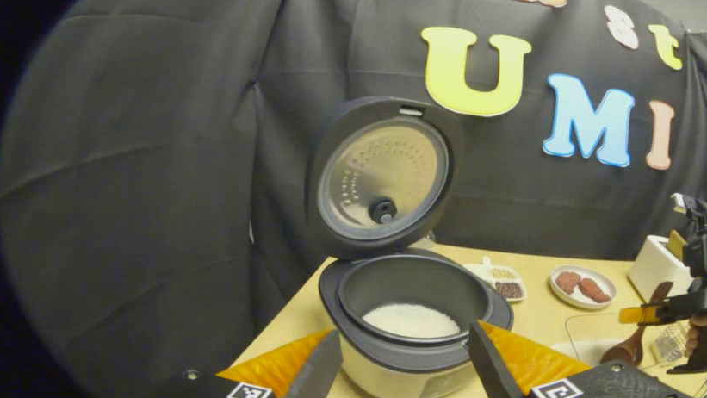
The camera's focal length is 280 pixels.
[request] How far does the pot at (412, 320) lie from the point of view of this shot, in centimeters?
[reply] It's about 42.8 centimeters away.
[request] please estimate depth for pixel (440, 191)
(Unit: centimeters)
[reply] It's 46.0 centimeters away.
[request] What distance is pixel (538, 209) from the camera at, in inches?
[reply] Somewhere near 30.4 inches.
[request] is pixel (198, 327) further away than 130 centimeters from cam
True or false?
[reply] false
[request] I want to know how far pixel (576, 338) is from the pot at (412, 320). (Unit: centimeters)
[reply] Around 37.2 centimeters.
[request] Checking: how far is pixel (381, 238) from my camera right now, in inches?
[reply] The camera is 17.8 inches from pixel (381, 238).
